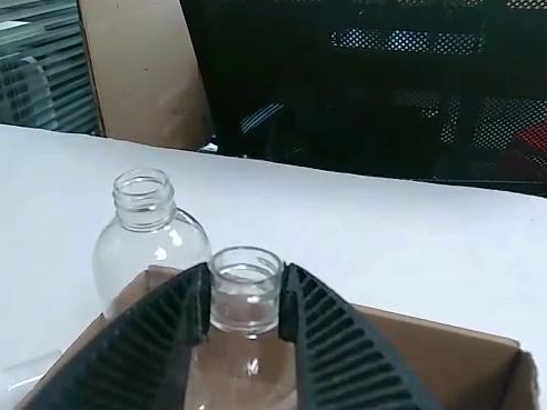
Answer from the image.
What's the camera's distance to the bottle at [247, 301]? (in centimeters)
13.3 centimeters
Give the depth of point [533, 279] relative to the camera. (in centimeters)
34.0 centimeters
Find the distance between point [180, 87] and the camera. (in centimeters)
192.4 centimeters
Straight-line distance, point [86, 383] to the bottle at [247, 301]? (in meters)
0.054 meters
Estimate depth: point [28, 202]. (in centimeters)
44.4 centimeters
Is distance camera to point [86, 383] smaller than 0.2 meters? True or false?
true
